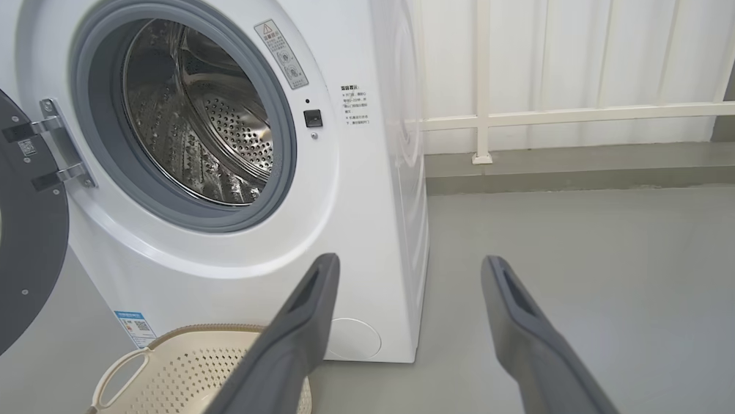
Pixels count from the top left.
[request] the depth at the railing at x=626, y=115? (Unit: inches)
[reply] 42.3 inches
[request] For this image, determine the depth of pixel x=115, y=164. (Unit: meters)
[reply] 0.558 meters
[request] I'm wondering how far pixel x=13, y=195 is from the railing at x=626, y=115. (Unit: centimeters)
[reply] 144.0 centimeters
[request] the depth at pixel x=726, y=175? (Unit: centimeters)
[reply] 99.0 centimeters
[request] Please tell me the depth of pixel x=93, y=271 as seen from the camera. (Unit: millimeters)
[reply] 655 millimeters
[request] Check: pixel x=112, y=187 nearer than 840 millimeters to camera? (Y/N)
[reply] Y
